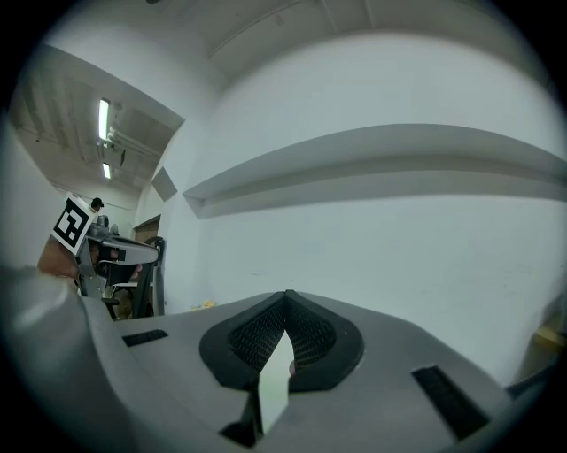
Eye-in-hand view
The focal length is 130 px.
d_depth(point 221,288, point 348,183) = 190 mm
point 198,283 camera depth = 741 mm
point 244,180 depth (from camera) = 629 mm
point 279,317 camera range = 95 mm
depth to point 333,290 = 397 mm
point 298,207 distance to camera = 517 mm
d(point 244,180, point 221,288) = 568 mm
